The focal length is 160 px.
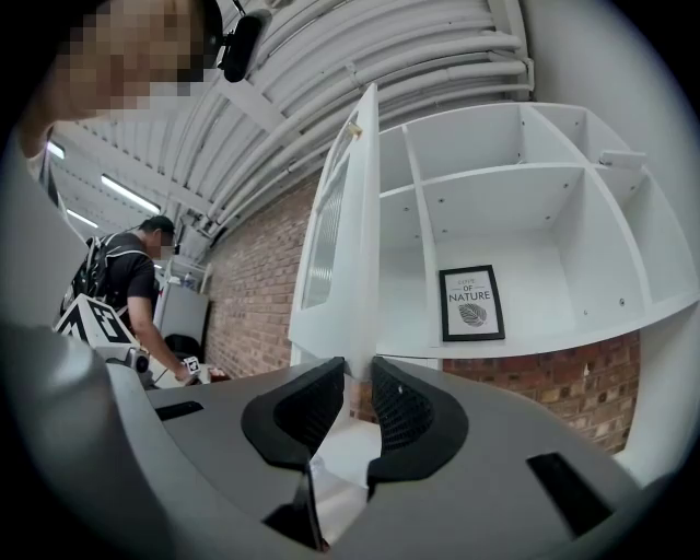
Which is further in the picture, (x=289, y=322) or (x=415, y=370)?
(x=289, y=322)

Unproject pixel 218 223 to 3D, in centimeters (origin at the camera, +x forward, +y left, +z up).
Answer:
(186.5, 194.3, 75.9)

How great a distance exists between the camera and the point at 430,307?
0.21 meters

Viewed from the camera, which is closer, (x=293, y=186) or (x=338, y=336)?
(x=338, y=336)

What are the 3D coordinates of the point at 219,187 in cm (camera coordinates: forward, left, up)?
(171.6, 188.4, 123.8)

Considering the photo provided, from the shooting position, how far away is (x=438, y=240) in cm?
47.5

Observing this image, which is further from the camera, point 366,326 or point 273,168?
point 273,168

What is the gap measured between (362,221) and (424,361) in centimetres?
20.5

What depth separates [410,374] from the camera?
0.08 meters

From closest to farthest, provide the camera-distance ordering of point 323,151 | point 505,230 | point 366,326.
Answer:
point 366,326 < point 505,230 < point 323,151

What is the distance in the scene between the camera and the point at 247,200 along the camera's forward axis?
4.977ft

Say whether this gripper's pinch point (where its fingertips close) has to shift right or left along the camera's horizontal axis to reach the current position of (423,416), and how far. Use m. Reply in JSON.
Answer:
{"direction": "right", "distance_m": 0.034}

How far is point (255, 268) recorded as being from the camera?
122.9 cm

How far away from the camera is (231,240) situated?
195.7 cm

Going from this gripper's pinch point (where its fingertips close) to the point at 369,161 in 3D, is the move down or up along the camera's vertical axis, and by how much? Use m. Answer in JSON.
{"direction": "up", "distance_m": 0.181}

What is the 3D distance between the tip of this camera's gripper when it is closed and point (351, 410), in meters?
0.60

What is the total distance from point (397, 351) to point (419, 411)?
7.02 inches

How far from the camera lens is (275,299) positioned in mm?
950

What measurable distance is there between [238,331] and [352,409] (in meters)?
1.07

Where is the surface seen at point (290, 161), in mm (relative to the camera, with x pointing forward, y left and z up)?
(1188, 566, 995)

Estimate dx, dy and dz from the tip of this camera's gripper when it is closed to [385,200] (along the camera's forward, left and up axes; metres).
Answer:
(0.251, -0.073, 0.230)

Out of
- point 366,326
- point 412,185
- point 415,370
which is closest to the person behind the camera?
point 415,370

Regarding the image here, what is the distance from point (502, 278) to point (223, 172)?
2659 mm

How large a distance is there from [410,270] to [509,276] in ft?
0.94

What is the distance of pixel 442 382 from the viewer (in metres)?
0.07

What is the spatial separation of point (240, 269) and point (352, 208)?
1701mm

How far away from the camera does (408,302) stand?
476 millimetres
